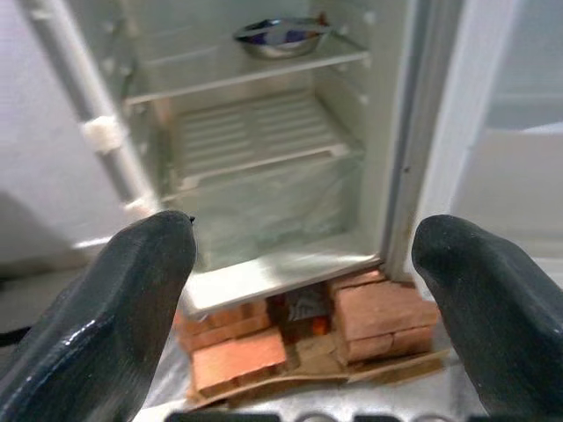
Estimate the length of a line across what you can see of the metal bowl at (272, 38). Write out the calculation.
Real span ≈ 13.8 cm
Endpoints: (240, 42), (329, 33)
Apparent span = √((329 - 240)² + (42 - 33)²) = 89 px
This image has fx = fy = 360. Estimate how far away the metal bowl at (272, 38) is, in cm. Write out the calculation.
Depth = focal length × real span / apparent span = 360 × 13.8 / 89 = 55.8 cm
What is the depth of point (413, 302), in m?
0.72
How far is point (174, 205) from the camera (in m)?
0.61
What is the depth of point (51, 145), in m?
0.86
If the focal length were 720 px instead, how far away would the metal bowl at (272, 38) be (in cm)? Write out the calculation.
Depth = focal length × real span / apparent span = 720 × 13.8 / 89 = 111.6 cm
